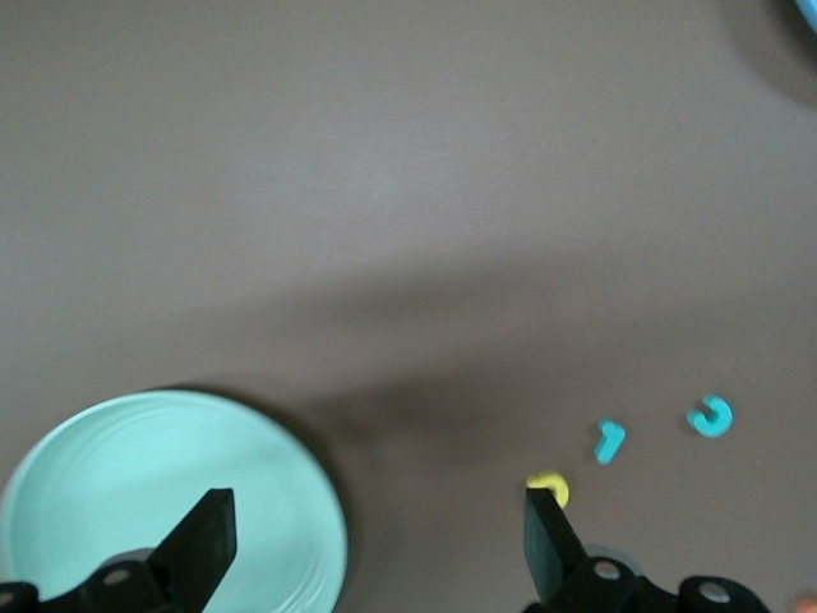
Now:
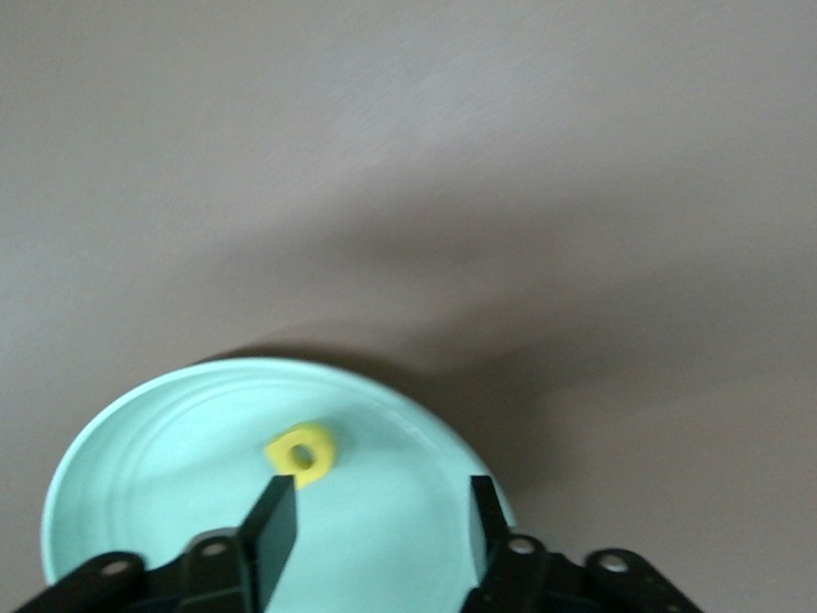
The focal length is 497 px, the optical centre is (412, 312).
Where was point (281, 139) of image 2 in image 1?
[225, 254]
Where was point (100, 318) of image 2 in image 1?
[78, 352]
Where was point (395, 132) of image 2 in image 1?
[298, 260]
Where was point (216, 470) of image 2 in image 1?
[144, 469]
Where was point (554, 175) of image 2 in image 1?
[394, 299]
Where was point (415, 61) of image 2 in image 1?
[315, 221]
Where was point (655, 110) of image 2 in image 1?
[456, 269]
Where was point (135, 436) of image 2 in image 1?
[90, 438]
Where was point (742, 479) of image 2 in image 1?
[505, 508]
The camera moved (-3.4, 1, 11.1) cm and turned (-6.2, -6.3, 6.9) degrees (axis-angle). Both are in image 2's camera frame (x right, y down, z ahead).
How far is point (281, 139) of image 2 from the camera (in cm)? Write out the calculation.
Match in image 1: (225, 254)
Lens distortion: small
With the camera's turn undone = (225, 254) rotated by (6.2, 6.3, -6.9) degrees = (274, 221)
Shift in y = 221 - 139 = 82 px
Pixels from centre = 221 - 312 = -91 px
Depth = (focal length * move down - pixels from centre * move ahead) / shift = (497 * 1 - (-91) * 11.1) / 82 = (497 - (-1010.1)) / 82 = 1507.1 / 82 = 18.4 cm
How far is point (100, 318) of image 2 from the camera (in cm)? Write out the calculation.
Match in image 1: (78, 352)
Lens distortion: small
With the camera's turn undone = (78, 352) rotated by (6.2, 6.3, -6.9) degrees = (157, 331)
Shift in x = 157 - 100 = 57 px
Pixels from centre = 157 - 412 = -255 px
Depth = (focal length * move right - pixels from centre * move ahead) / shift = (497 * (-3.4) - (-255) * 11.1) / 57 = (-1689.8 - (-2830.5)) / 57 = 1140.7 / 57 = 20.0 cm
